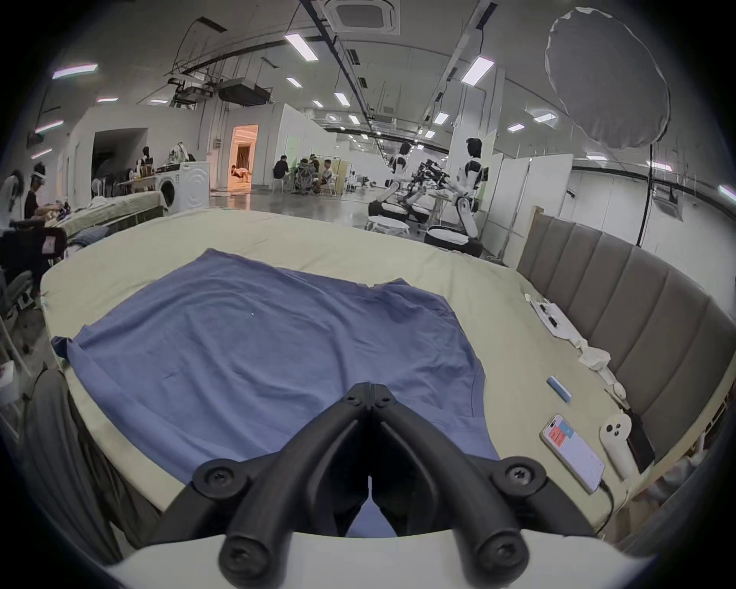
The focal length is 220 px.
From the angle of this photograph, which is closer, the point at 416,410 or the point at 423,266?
the point at 416,410

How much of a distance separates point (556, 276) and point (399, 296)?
75.1 centimetres

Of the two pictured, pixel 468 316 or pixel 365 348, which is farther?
pixel 468 316

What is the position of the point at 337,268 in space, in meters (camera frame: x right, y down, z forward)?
(-0.079, -0.068, 0.565)

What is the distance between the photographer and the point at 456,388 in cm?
26.8

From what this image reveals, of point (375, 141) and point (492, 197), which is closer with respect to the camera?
point (492, 197)

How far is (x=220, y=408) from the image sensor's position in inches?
6.97

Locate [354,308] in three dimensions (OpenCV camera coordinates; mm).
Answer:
(-25, 24, 399)

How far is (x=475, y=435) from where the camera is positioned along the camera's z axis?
20.1cm

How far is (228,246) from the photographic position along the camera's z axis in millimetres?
574

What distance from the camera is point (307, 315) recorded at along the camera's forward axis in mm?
352

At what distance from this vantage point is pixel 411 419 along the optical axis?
0.074m

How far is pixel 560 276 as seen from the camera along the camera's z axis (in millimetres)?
642

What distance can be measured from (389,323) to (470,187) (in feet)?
7.725

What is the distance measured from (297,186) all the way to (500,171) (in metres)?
5.459

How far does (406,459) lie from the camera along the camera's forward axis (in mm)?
61

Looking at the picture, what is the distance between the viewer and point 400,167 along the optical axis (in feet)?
10.981

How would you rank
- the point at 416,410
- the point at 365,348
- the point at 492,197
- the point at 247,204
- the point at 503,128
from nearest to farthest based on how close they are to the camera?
1. the point at 416,410
2. the point at 365,348
3. the point at 492,197
4. the point at 247,204
5. the point at 503,128

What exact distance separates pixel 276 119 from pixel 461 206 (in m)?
6.651

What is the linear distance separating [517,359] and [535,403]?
112 mm

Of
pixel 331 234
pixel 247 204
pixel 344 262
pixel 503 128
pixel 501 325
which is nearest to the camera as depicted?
pixel 501 325

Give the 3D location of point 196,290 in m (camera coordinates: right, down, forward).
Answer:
(-0.336, -0.009, 0.344)

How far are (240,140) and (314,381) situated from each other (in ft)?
28.585
